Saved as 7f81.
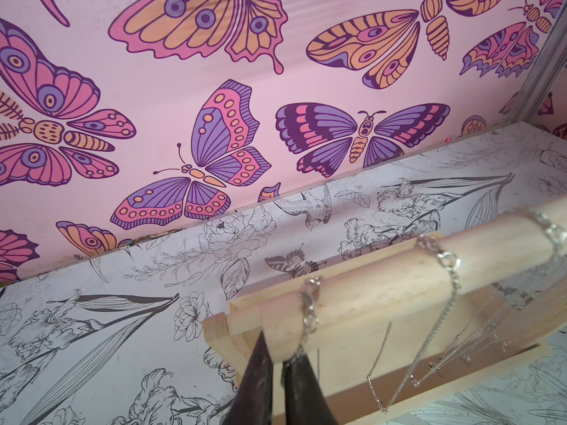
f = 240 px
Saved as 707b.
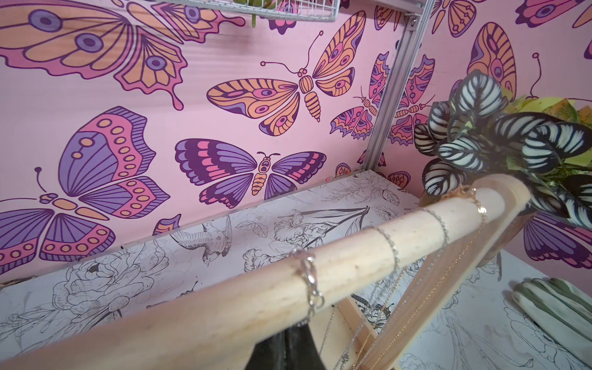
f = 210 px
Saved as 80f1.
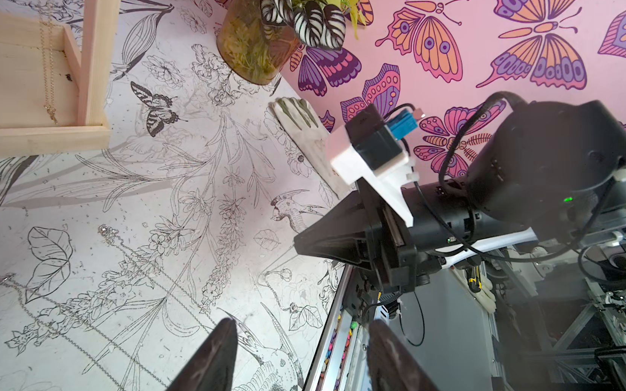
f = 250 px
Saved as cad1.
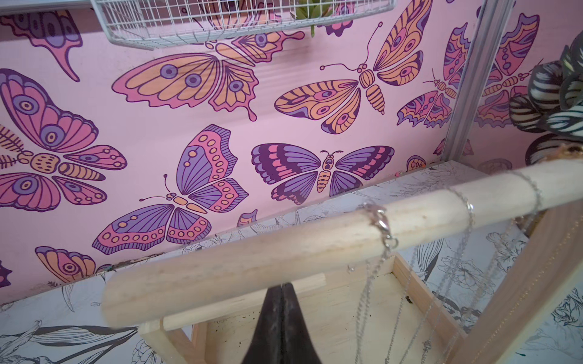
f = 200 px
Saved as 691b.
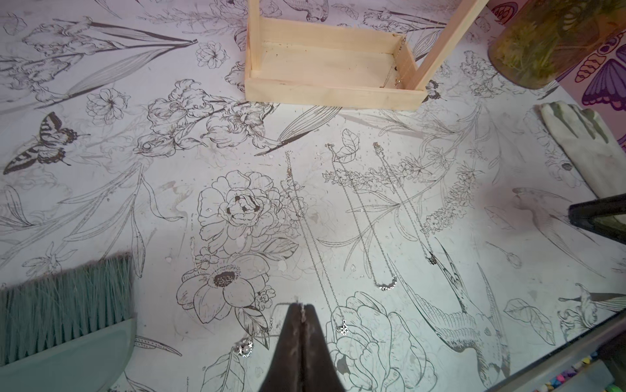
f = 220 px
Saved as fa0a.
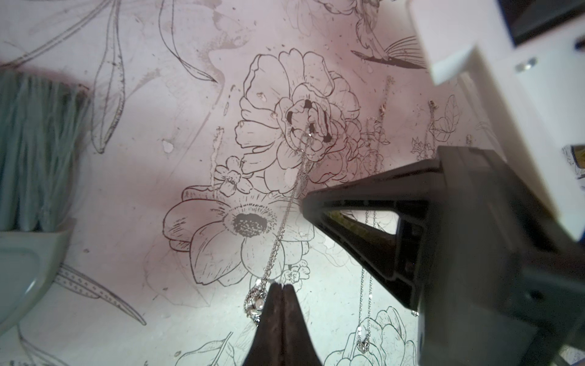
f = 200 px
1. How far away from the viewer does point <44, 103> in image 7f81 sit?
Maybe 30.8 cm.
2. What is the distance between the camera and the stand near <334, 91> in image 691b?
The stand near <334, 91> in image 691b sits about 34.8 cm away.
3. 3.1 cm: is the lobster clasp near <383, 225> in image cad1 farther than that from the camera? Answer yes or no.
yes
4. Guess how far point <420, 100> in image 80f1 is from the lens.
60.6 cm or so.
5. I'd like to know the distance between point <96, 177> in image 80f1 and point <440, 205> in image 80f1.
roughly 37.0 cm
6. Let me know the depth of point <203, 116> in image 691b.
Roughly 33.0 cm from the viewpoint.
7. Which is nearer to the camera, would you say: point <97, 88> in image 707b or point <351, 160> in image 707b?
Point <97, 88> in image 707b.
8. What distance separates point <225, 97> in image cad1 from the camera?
Roughly 36.5 cm.
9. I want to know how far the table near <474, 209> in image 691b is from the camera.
The table near <474, 209> in image 691b sits about 33.4 cm away.
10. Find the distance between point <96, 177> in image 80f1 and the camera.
It's roughly 28.9 cm from the lens.
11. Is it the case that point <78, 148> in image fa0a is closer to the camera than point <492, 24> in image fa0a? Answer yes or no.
no
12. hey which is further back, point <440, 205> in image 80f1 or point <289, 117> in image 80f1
Point <289, 117> in image 80f1 is more distant.
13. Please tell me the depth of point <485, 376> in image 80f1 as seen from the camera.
It's roughly 65.7 cm from the lens.
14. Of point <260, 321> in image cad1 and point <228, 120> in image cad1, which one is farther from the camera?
Point <228, 120> in image cad1, it's more distant.
